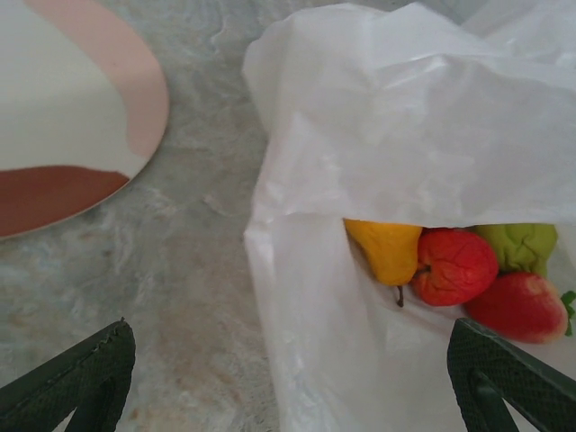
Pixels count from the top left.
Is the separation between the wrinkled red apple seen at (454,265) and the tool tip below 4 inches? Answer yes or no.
No.

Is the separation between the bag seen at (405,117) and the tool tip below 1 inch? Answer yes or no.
No.

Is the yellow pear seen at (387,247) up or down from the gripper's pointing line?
Down.

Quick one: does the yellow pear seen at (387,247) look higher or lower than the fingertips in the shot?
Higher.

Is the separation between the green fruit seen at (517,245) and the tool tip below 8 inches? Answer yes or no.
No.

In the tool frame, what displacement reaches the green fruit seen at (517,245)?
Right: 7.6 inches; down: 3.3 inches; forward: 7.2 inches.

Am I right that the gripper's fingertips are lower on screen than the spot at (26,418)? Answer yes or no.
No.

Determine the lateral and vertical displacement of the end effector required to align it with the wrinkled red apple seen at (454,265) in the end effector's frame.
Right: 4.8 inches; down: 3.0 inches.

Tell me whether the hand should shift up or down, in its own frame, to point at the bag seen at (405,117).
Up.

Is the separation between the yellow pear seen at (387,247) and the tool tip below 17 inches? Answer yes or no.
Yes.

